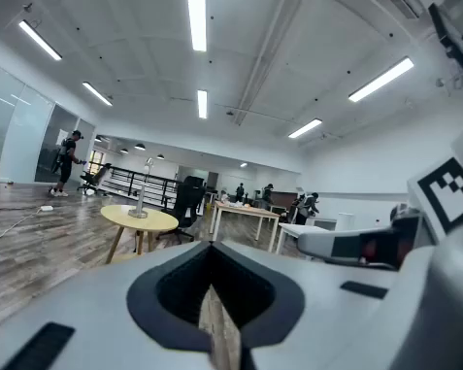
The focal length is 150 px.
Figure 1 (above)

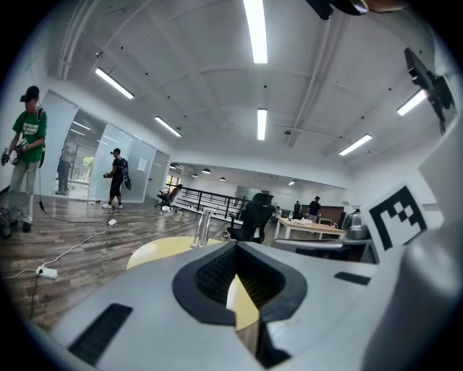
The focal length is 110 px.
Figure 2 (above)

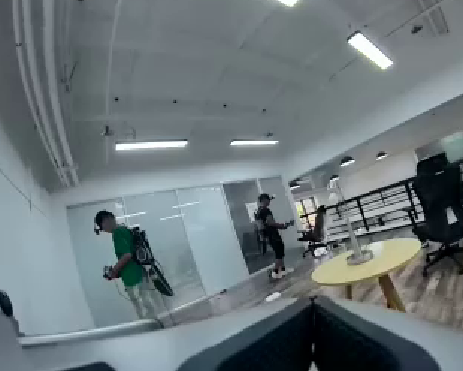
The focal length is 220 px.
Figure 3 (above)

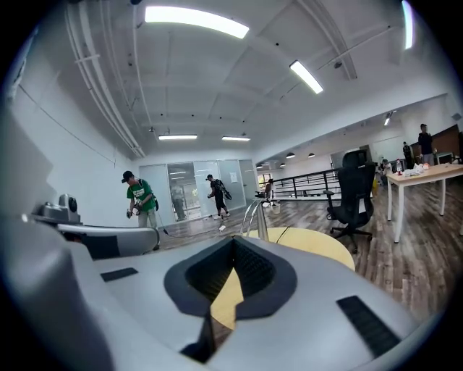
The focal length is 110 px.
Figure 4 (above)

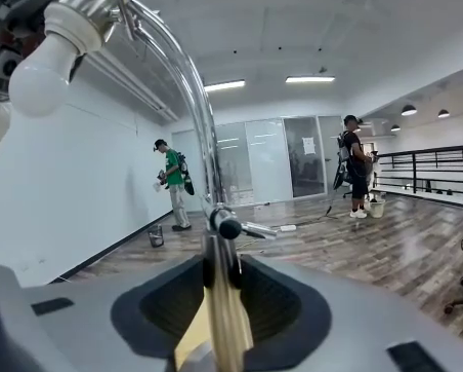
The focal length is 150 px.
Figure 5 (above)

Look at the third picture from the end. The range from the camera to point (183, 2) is 2.5 m.
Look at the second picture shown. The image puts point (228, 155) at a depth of 4.6 m.
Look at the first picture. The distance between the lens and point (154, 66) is 2.7 m.
